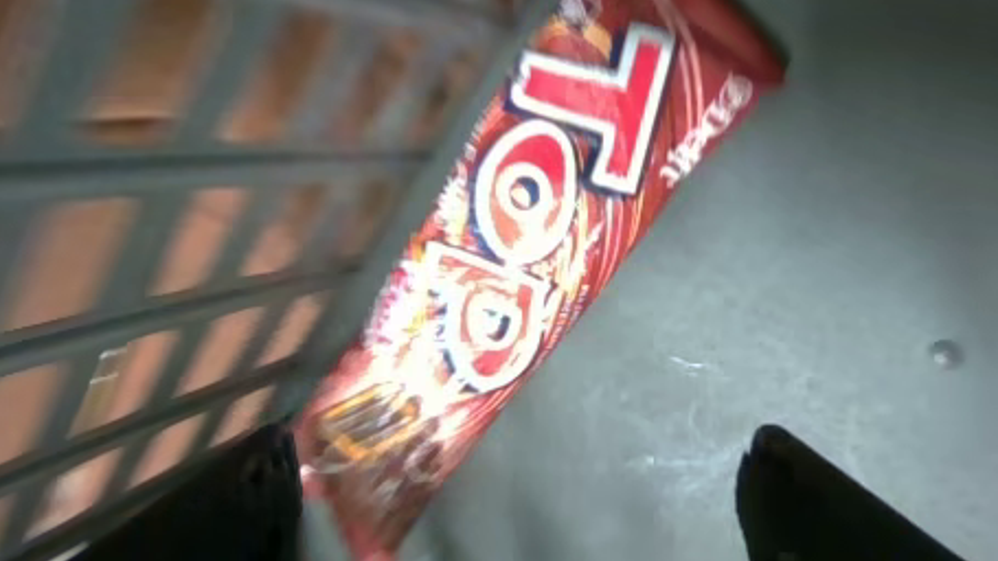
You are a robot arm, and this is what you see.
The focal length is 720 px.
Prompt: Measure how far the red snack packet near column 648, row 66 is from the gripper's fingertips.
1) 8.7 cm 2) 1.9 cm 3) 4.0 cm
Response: 1

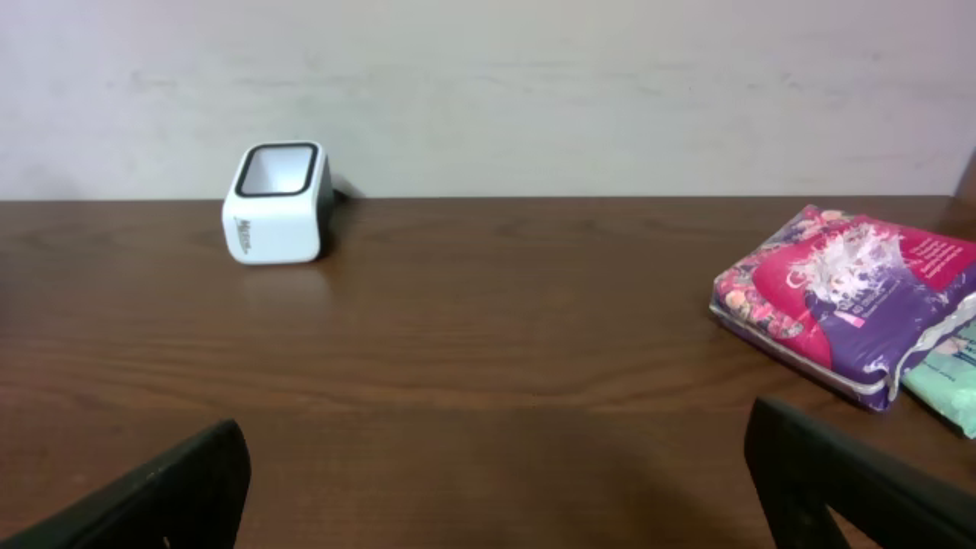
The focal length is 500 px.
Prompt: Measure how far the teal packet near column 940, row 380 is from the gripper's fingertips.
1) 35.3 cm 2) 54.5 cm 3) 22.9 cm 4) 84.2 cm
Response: 1

